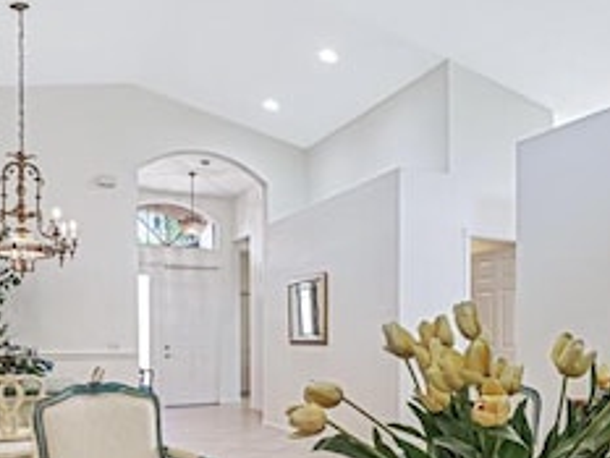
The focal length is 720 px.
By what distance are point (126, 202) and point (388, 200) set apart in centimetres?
334

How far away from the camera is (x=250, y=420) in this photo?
9237 mm

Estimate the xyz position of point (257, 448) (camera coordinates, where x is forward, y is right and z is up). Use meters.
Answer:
(6.90, -0.44, -2.18)

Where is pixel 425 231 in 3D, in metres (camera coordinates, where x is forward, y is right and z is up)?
(6.15, 1.06, -0.04)

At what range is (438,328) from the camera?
4.75 ft

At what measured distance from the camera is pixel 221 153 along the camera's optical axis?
8.89m

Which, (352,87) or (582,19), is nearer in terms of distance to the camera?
(582,19)

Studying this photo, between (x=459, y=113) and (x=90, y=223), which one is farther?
(x=90, y=223)

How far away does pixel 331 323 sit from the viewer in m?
7.18

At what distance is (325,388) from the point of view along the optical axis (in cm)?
146

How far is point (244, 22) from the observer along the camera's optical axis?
270 inches

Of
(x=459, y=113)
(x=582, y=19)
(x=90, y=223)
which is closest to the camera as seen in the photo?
(x=582, y=19)

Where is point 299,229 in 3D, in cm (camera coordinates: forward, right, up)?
(811, -1, -4)

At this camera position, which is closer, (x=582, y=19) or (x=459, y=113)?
(x=582, y=19)

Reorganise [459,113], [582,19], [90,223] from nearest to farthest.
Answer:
[582,19]
[459,113]
[90,223]

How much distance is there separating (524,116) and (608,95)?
0.81 metres

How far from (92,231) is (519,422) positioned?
726cm

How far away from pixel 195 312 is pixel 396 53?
636cm

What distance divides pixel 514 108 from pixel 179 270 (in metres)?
6.69

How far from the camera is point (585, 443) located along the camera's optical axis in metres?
1.33

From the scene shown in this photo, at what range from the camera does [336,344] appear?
706cm

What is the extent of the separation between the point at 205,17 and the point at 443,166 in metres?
2.49

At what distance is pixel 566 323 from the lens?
14.7ft
